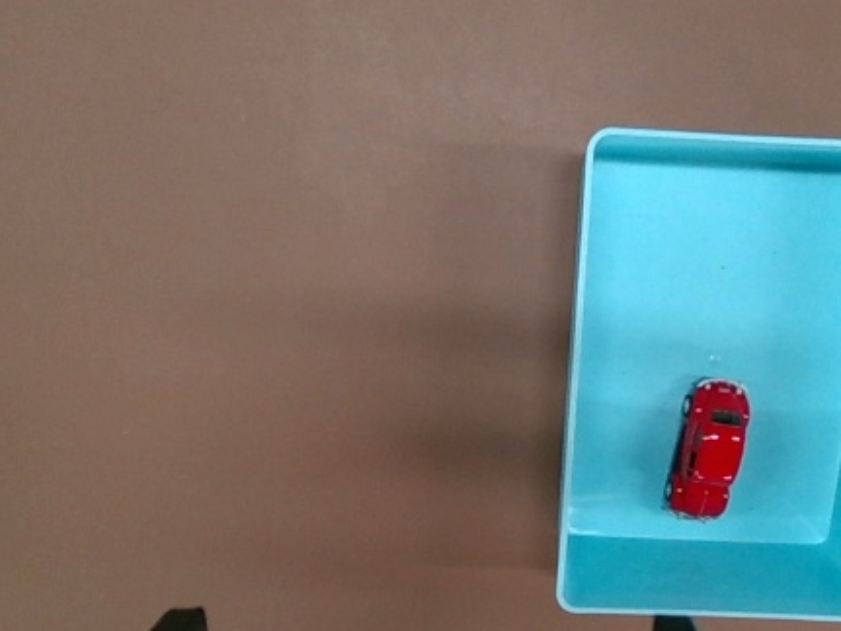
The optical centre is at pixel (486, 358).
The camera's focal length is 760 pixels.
position of the toy wrt camera, x right, y down, z forward, units centimeters? (16.4, 6.6, 55.3)
